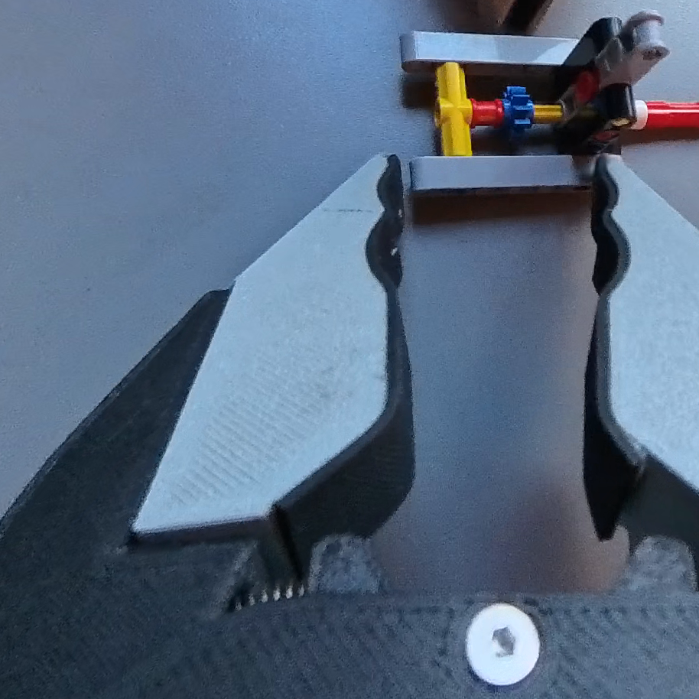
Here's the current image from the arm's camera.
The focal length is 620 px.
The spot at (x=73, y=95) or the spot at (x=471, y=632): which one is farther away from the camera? the spot at (x=73, y=95)
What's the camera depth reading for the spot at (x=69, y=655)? 0.066 m
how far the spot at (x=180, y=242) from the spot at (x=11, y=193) 0.037 m
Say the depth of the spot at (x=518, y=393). 0.145 m
